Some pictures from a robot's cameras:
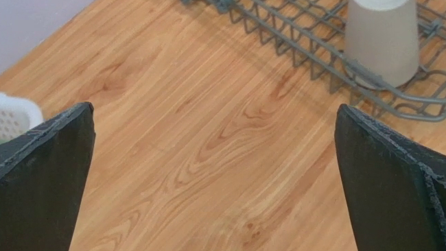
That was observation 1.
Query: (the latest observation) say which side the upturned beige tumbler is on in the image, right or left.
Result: right
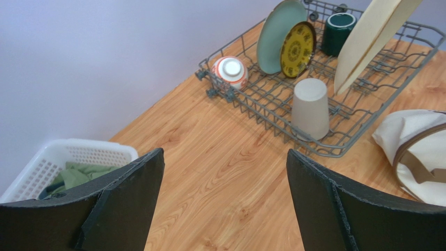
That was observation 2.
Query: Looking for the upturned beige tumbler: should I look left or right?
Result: right
